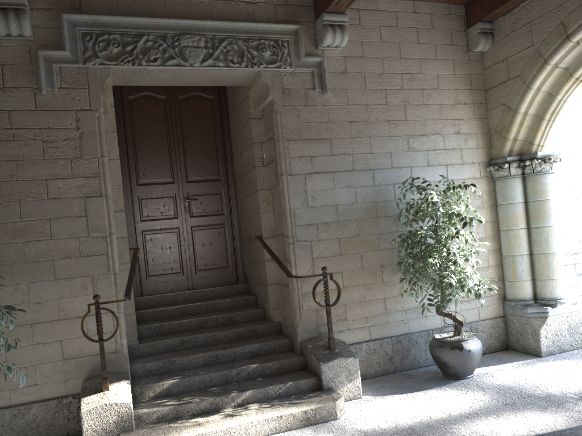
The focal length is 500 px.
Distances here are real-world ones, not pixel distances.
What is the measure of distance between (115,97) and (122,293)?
6.29 ft

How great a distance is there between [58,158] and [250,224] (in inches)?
69.3

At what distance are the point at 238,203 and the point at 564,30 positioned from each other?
3.09m

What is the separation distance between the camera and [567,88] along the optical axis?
158 inches

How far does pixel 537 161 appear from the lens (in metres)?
4.30

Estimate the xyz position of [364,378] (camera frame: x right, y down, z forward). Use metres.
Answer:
(0.60, 1.12, 4.12)

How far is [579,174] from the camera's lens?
16.3 feet

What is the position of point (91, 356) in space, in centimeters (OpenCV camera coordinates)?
(-137, 79, 346)

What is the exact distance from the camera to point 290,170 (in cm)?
397

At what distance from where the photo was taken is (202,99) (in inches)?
195

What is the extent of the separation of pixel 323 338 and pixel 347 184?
1.25m

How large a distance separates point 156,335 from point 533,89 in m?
3.72

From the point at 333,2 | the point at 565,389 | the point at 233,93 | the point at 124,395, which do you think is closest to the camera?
the point at 124,395

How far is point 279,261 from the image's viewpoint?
4004 mm

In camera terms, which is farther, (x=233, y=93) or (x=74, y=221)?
(x=233, y=93)

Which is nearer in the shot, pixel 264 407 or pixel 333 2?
pixel 264 407

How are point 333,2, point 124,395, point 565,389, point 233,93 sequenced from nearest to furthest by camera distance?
point 124,395, point 565,389, point 333,2, point 233,93

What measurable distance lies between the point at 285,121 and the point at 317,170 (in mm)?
461

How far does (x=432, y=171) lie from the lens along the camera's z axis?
4406mm

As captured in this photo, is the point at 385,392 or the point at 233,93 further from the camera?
the point at 233,93

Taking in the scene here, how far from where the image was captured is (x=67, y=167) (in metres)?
3.44

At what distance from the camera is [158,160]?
480 cm

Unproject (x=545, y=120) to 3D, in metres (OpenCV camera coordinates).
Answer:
(2.13, -1.01, 4.22)
